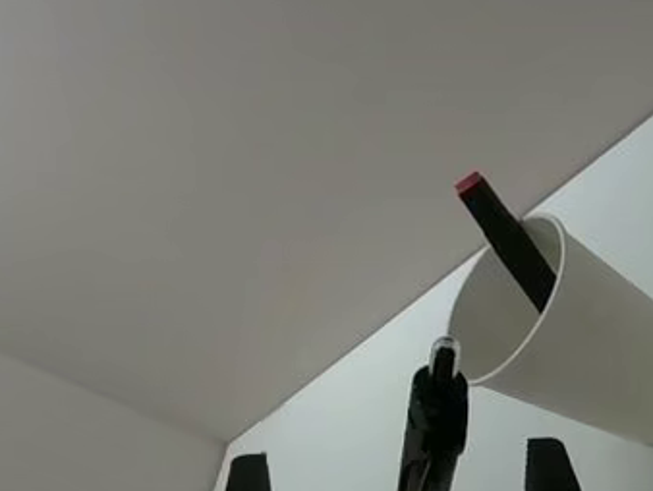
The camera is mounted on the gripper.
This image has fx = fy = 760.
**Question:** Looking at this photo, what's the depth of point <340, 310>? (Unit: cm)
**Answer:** I'd say 77 cm.

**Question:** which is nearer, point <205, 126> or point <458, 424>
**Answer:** Should be point <458, 424>.

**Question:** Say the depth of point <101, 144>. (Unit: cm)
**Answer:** Close to 65 cm.

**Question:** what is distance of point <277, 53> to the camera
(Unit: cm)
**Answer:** Around 54 cm.

